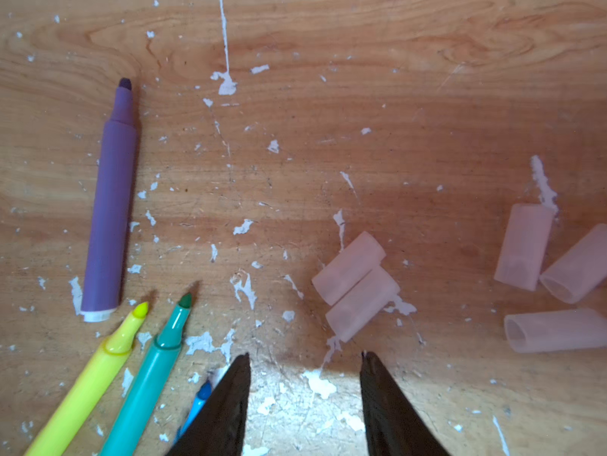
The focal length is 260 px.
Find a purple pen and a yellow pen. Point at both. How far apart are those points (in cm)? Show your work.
Purple pen: pixel (103, 273), depth ≈ 13.2 cm
Yellow pen: pixel (58, 437), depth ≈ 13.0 cm
Gap in the image plane ≈ 8.1 cm
Depth gap = 13.2 - 13.0 = 0.2 cm
Total distance = sqrt(gap in the image plane^2 + depth gap^2) = sqrt(8.1^2 + 0.2^2) = 8.1 cm
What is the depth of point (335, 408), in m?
0.13
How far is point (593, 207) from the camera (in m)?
0.12
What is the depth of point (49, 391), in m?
0.14
